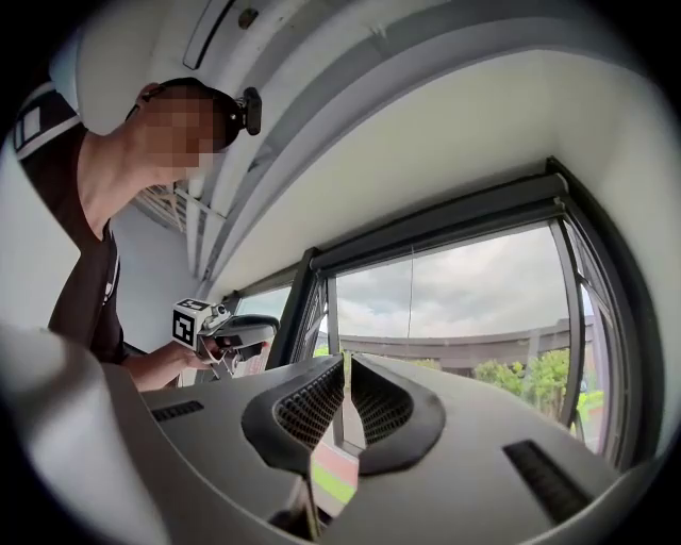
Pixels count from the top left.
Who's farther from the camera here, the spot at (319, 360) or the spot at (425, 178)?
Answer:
The spot at (425, 178)
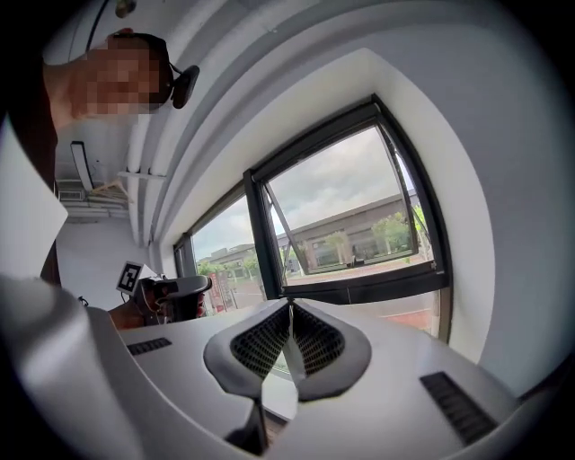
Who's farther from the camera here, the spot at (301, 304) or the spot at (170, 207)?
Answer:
The spot at (170, 207)
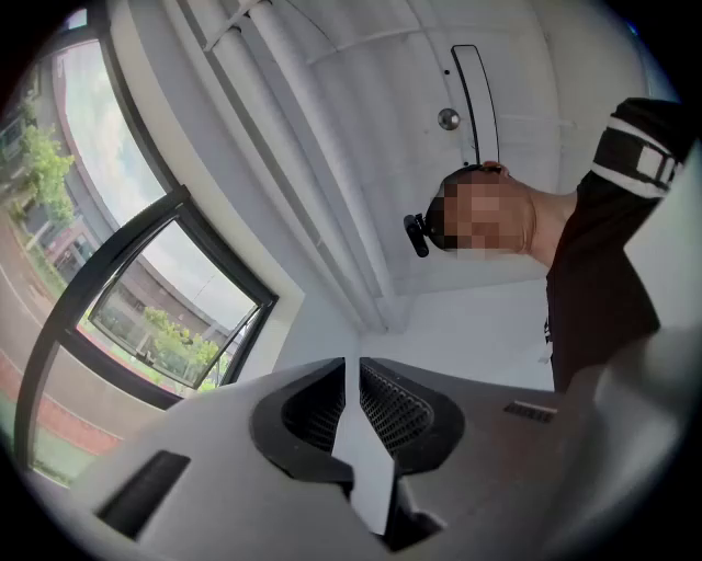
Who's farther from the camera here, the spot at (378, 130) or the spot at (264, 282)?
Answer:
The spot at (378, 130)
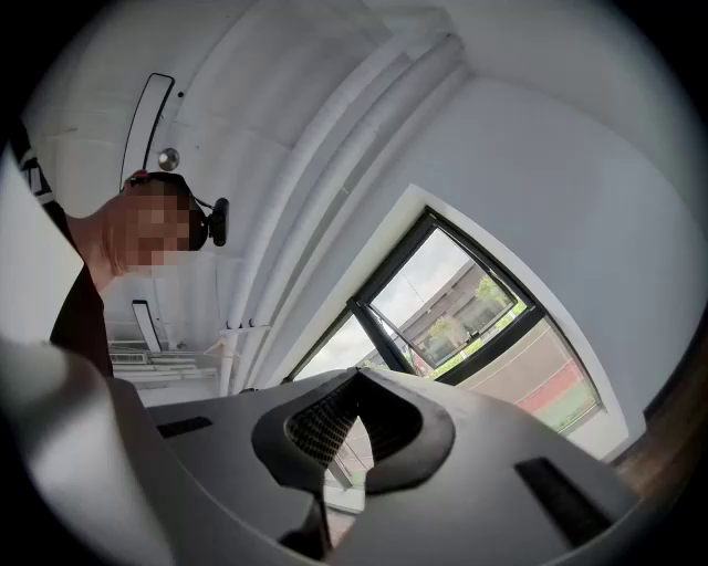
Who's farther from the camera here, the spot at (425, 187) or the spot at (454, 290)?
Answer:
The spot at (454, 290)
